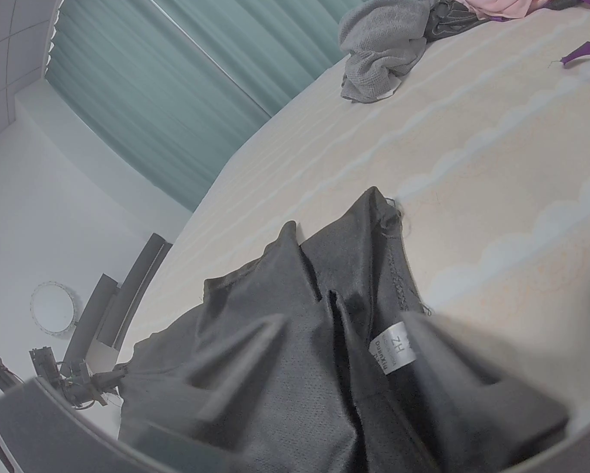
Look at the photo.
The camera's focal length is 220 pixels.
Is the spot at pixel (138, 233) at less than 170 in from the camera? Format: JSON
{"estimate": true}

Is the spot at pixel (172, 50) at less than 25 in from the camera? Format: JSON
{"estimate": false}

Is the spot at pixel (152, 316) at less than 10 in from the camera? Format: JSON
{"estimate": false}

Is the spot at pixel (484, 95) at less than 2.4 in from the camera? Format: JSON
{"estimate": false}

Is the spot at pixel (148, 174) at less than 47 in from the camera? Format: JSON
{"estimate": false}

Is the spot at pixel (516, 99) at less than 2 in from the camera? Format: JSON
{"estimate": false}

